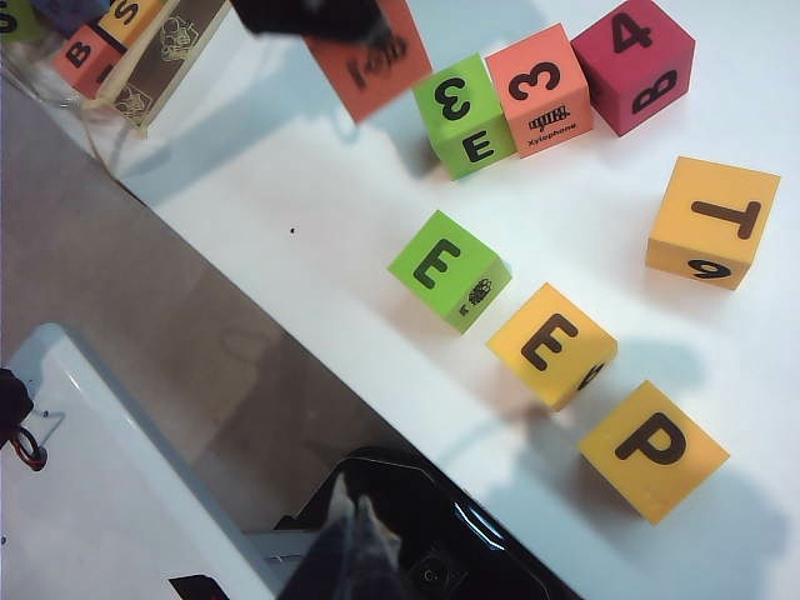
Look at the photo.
Which way does the red block near [634, 55] slide in the picture if it's pulled toward the green D-and-E cube near [445, 265], right or left?
[A] left [B] right
A
To start with the leftmost of the two items in the image, which should the arm pick up, the green D-and-E cube near [445, 265] or the red block near [634, 55]?
[A] the red block [B] the green D-and-E cube
B
